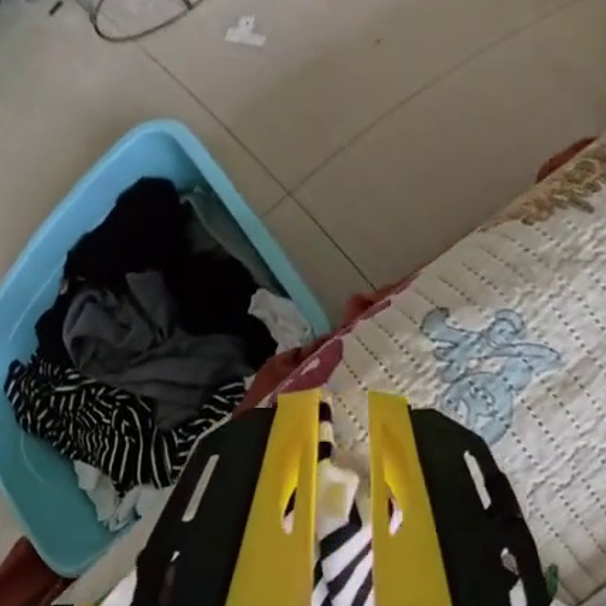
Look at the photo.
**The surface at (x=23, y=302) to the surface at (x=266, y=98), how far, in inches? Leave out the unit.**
21.8

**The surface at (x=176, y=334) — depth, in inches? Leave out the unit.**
21.5

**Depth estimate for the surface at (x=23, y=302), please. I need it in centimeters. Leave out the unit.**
53.8

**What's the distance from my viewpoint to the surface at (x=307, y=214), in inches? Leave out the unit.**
27.2

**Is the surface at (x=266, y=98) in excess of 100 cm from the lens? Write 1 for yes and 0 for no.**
0

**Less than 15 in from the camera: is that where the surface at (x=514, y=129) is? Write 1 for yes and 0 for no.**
0

